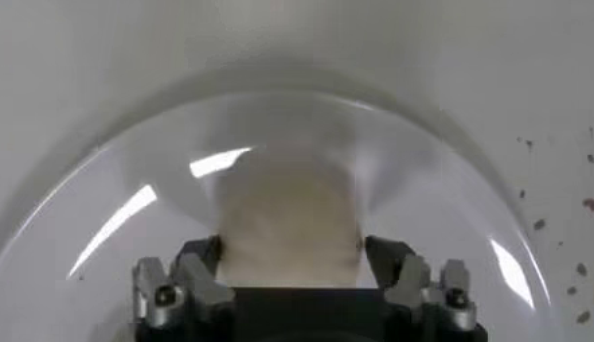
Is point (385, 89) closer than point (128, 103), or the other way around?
point (128, 103)

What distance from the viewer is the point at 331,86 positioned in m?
0.261

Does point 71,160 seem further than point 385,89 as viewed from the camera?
No

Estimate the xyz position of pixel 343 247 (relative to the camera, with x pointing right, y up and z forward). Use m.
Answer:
(0.026, -0.042, 0.252)

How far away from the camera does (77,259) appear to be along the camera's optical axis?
0.221 meters

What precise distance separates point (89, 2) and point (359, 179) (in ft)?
0.599

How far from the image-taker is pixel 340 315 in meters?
0.155

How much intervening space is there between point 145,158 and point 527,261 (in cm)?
22.9

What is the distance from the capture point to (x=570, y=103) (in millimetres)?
289

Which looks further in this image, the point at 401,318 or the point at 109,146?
the point at 109,146

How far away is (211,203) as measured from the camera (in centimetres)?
23.8

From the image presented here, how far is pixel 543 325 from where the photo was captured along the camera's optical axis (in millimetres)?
277

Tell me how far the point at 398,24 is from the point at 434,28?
0.078ft

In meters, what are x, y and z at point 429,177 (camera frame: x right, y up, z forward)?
(0.075, -0.003, 0.256)

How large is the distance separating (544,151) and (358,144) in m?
0.130

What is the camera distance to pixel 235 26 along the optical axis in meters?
0.251

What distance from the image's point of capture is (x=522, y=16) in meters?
0.284

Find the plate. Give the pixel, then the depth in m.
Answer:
(452, 209), 0.262 m
